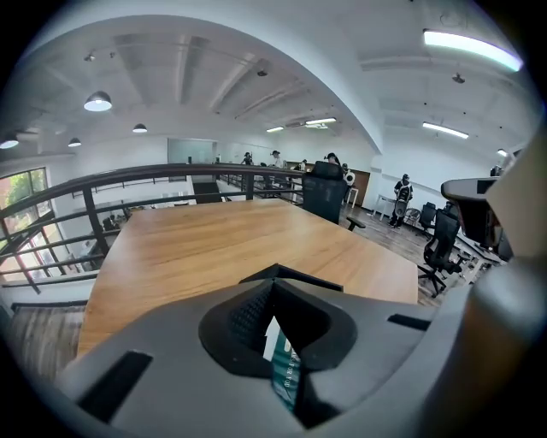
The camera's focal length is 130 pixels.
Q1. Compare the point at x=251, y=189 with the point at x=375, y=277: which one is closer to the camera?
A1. The point at x=375, y=277 is closest.

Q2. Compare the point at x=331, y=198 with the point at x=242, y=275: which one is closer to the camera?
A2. The point at x=242, y=275 is closest.

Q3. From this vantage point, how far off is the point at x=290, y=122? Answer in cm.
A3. Depth: 480 cm.

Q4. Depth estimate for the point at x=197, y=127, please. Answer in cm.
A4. It's roughly 481 cm from the lens.

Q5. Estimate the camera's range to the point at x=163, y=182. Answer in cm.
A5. It's about 464 cm away.

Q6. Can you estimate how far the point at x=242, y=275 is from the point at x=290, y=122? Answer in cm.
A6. About 619 cm apart.

